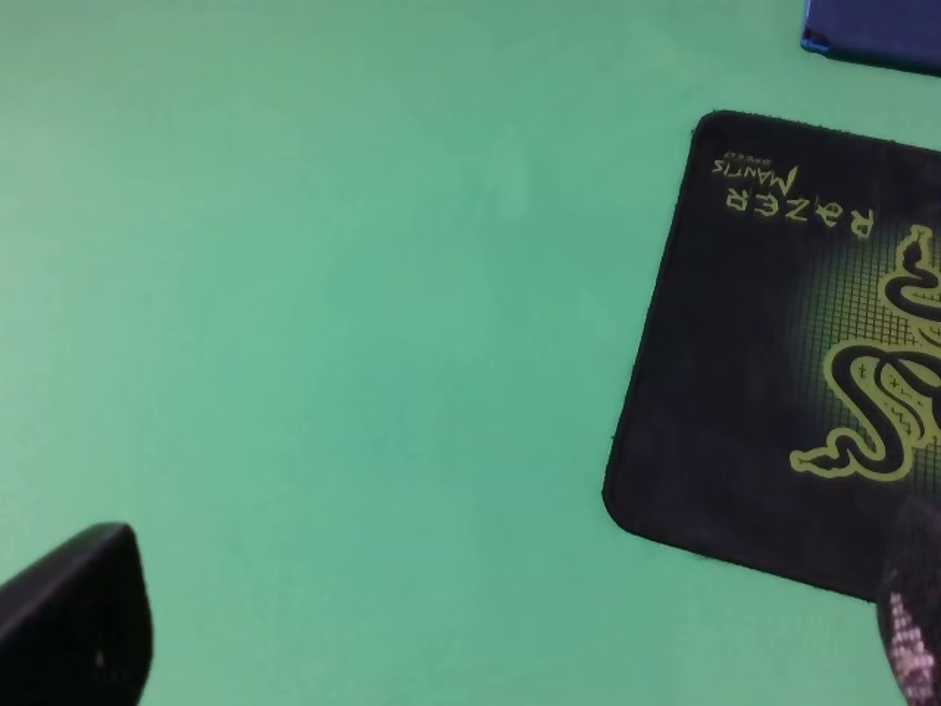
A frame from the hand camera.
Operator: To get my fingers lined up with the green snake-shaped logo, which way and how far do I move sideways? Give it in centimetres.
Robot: right: 17.8
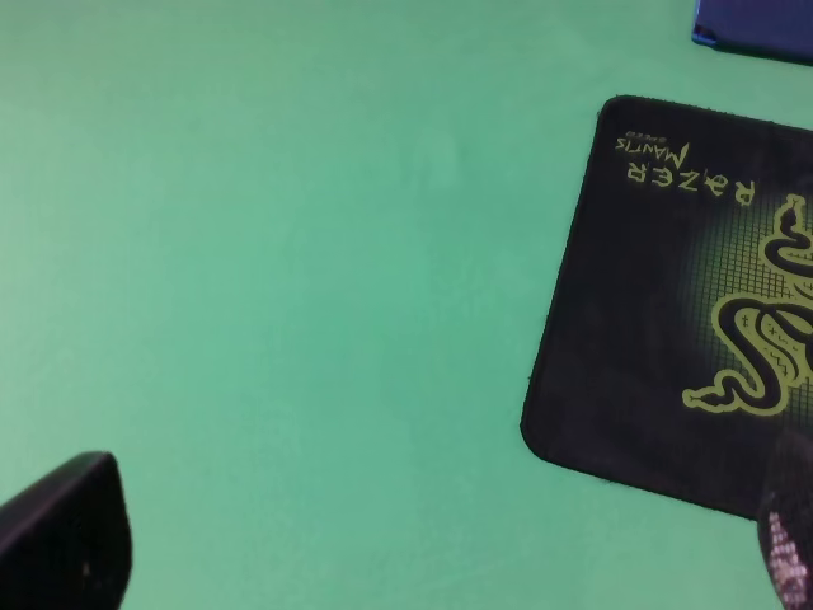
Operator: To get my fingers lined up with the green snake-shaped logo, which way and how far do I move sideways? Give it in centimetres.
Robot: right: 17.8
